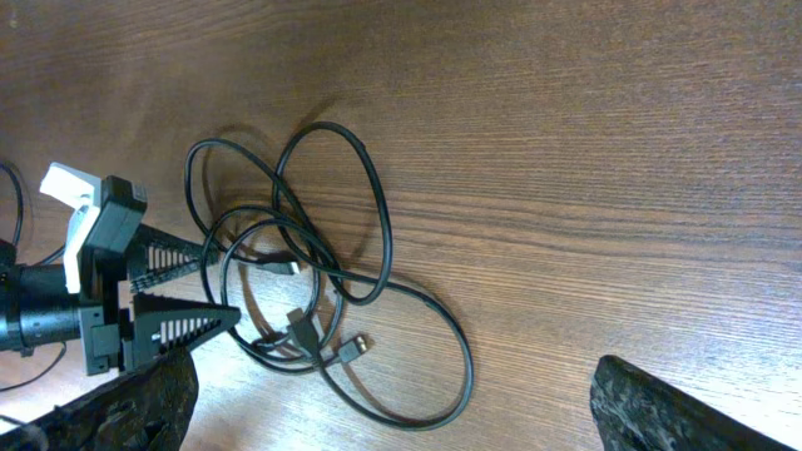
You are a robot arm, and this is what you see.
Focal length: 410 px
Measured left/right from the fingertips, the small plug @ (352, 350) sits 4 cm to the left.
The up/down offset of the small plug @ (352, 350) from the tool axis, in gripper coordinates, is 16 cm down.
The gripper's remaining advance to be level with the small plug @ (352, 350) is 18 cm.
